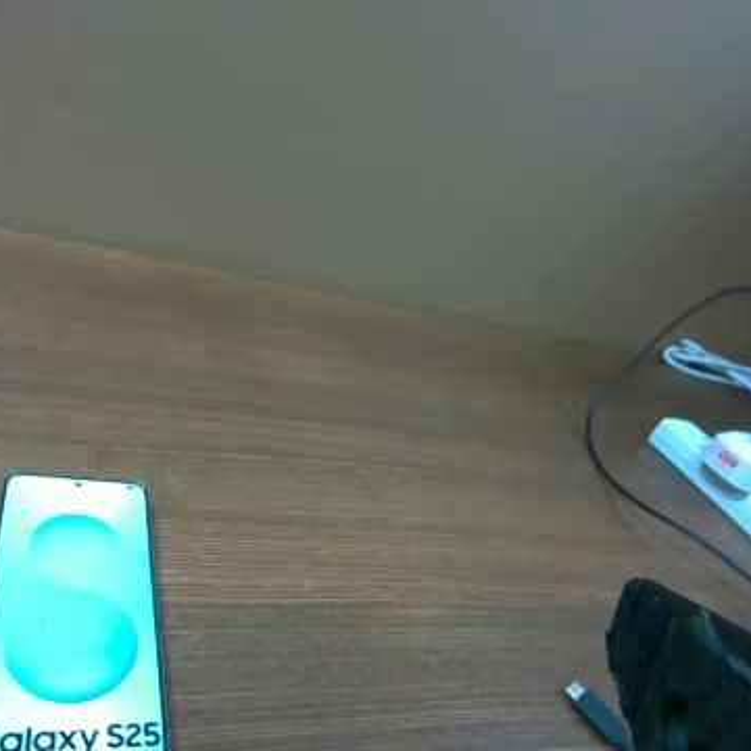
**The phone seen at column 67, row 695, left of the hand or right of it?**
Left!

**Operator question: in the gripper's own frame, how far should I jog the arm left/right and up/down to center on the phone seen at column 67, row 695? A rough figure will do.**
It's 3 in to the left and 6 in down.

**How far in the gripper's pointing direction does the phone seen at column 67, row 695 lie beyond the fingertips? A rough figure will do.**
Still 4 in.

